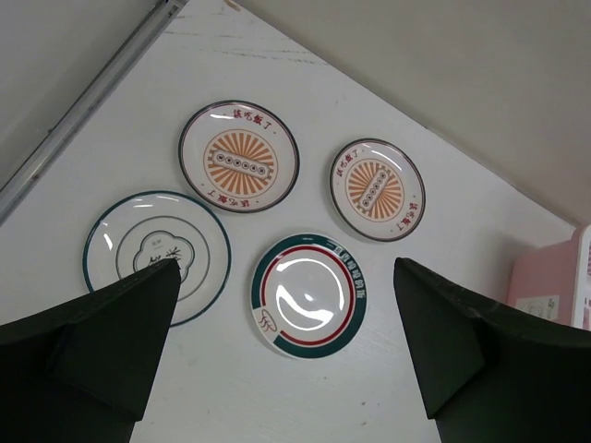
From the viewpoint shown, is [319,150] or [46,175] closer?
[46,175]

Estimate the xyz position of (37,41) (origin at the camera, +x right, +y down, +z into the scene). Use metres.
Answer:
(-0.299, -0.212, 0.409)

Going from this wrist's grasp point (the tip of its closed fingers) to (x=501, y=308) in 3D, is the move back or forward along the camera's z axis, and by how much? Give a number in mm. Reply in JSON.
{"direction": "back", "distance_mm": 59}

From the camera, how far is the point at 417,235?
0.62 meters

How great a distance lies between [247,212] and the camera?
0.52m

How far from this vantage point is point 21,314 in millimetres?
417

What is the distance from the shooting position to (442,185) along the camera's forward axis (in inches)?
26.09

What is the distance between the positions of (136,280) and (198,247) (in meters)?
0.39

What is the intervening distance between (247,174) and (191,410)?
327mm

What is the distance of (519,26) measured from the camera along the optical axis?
0.47 m

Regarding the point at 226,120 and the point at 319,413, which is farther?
the point at 226,120

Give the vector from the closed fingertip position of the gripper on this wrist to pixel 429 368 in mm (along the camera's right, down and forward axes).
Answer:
(46, 28, -39)

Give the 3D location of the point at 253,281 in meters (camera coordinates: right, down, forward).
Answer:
(-0.062, 0.076, 0.499)

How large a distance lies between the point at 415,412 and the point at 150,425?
37.4cm

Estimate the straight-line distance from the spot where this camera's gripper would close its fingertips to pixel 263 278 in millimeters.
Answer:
365

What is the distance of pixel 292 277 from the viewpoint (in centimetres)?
52.6

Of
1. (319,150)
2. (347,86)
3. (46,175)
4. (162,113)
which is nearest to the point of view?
(46,175)

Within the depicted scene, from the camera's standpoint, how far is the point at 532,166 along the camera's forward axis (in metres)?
0.67

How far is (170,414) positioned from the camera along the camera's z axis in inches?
17.34

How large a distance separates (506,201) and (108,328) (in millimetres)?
769

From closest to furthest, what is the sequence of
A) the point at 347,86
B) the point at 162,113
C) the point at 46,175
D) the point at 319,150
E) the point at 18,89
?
the point at 18,89 < the point at 46,175 < the point at 162,113 < the point at 319,150 < the point at 347,86

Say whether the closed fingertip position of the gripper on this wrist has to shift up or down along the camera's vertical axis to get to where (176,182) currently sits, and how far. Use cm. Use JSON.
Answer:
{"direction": "up", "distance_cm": 7.9}

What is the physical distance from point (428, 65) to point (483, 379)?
601mm

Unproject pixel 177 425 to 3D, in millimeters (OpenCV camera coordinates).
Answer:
(-148, 244, 440)

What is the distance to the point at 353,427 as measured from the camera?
19.99 inches

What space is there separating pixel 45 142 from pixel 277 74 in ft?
1.18
